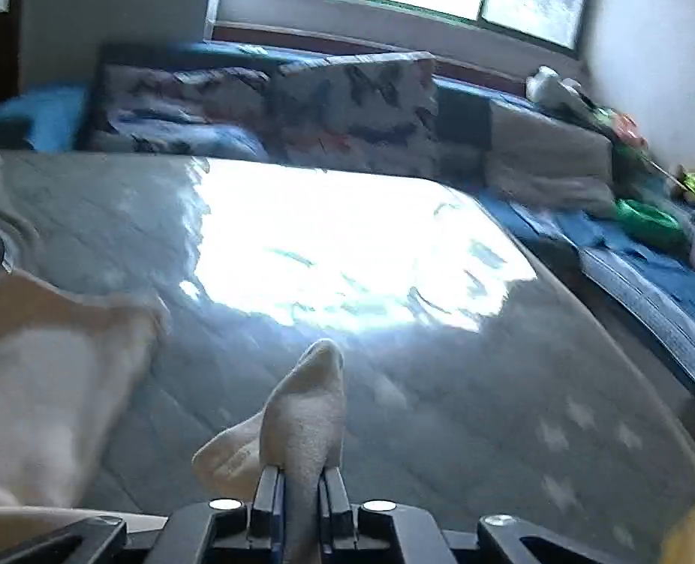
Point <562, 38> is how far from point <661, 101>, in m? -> 0.91
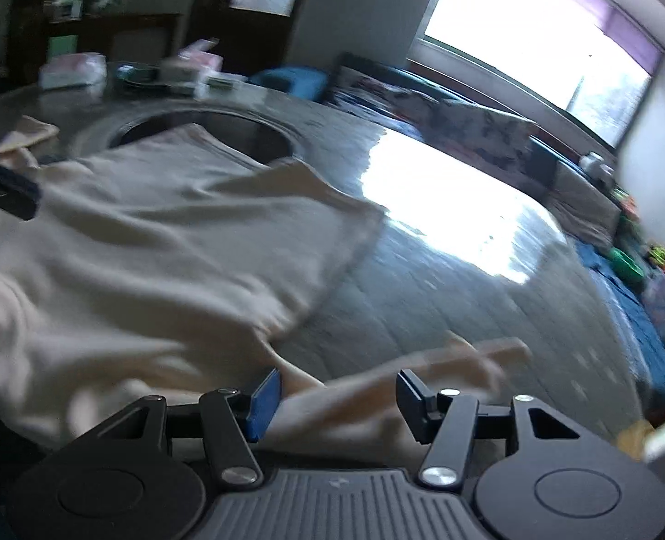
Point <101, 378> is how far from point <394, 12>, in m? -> 2.34
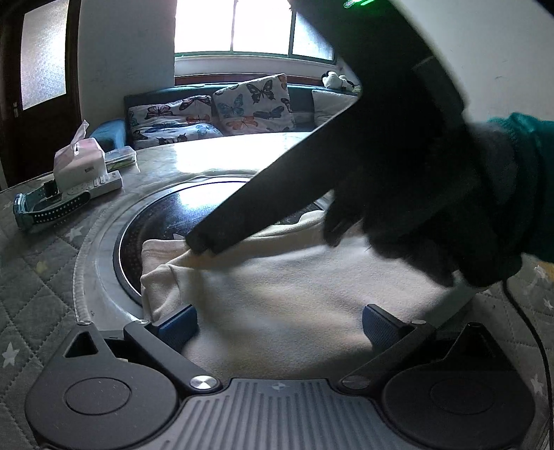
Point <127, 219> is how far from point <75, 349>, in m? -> 0.23
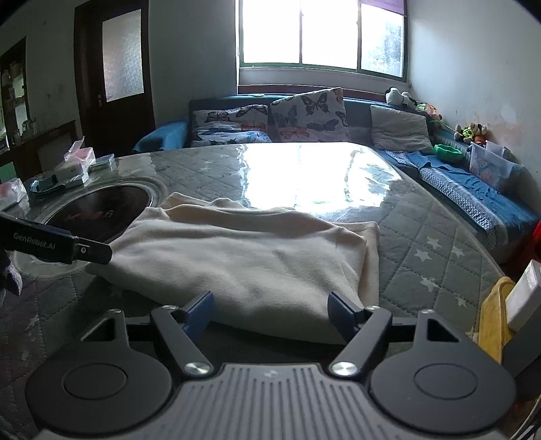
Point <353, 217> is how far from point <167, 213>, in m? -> 0.24
